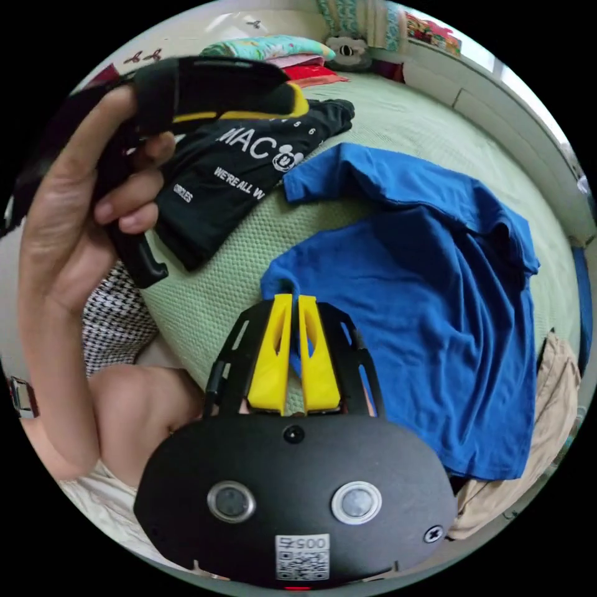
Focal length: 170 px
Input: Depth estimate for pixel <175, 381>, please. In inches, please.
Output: 11.0
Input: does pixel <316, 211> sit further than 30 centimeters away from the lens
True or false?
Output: False.
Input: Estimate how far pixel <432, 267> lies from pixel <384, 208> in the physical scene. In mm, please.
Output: 91
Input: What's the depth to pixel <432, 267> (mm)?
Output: 168
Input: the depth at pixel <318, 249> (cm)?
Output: 19.3
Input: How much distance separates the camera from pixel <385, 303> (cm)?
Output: 18.0
